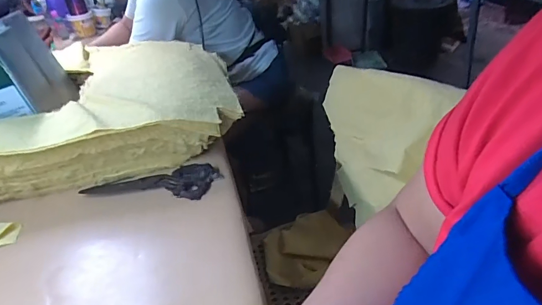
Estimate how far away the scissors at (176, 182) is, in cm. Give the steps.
Opposite edges: (79, 191), (212, 182)
Physical size parallel to the image plane: about 22.8 cm
Size in pixels = sqrt((212 - 79)^2 + (191 - 182)^2) = 133 px
Focal length: about 390 px
Distance = focal length * physical size / size in pixels = 390 * 22.8 / 133 = 66.9 cm
